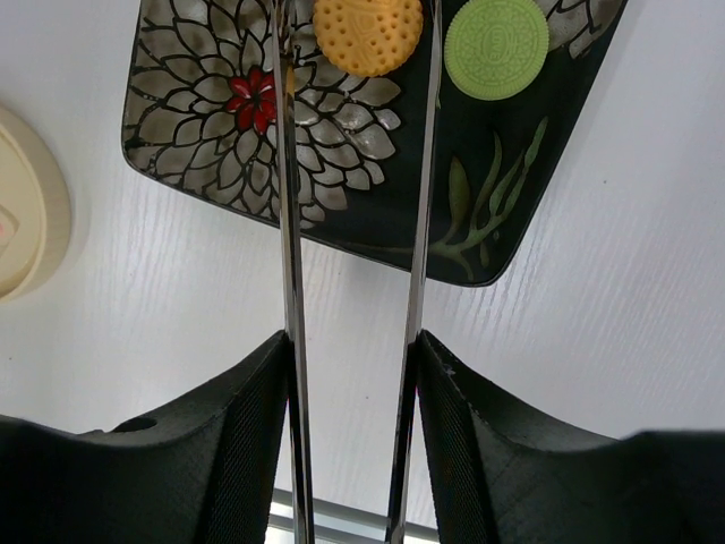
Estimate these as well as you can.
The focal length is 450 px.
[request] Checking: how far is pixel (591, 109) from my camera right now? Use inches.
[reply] roughly 8.3 in
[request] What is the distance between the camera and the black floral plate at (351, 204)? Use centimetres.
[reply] roughly 21.7 cm
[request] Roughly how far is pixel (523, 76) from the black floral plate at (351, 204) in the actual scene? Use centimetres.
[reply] roughly 9.5 cm
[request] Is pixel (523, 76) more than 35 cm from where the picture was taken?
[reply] nope
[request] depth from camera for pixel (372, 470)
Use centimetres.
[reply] roughly 27.0 cm
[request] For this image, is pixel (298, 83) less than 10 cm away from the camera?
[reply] nope
